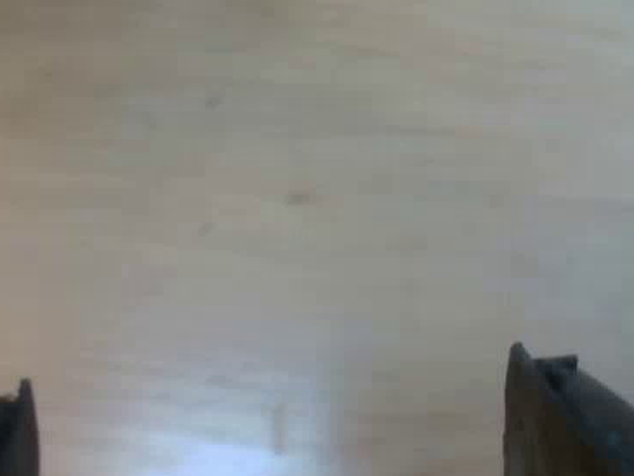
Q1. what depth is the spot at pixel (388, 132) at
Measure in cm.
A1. 30.2 cm

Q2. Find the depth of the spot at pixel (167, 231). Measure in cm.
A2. 30.4 cm

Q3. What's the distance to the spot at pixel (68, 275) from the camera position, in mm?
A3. 305 mm

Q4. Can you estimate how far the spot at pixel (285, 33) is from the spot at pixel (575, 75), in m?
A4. 0.082 m

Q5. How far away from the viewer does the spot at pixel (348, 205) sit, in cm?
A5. 30.0 cm

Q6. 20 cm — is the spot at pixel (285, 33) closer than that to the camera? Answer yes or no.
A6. no

